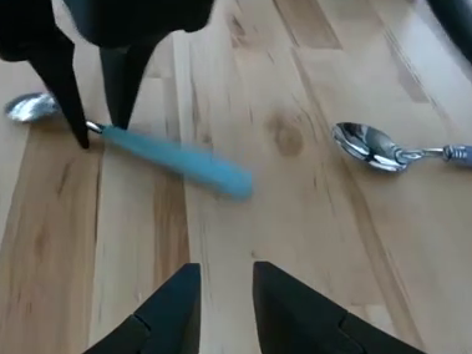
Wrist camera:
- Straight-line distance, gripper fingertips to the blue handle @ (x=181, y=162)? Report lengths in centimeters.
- 12.1 centimeters
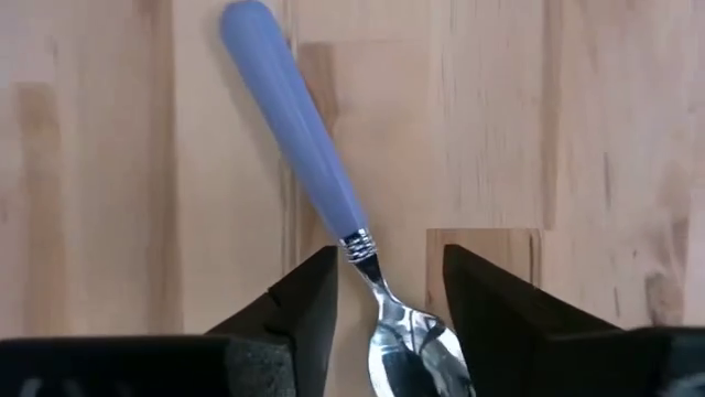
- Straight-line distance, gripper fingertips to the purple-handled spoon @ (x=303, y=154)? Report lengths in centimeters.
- 4.2 centimeters
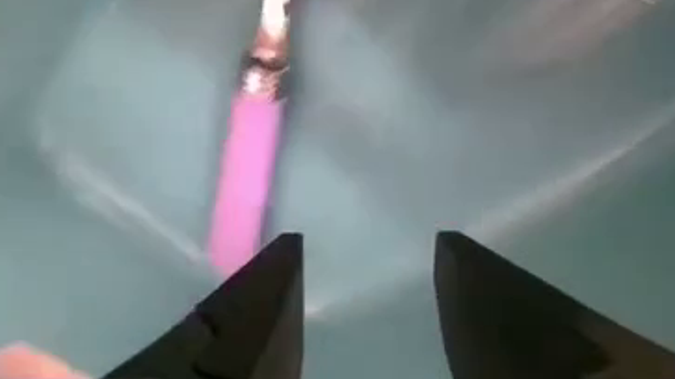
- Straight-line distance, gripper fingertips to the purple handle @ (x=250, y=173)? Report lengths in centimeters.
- 7.9 centimeters
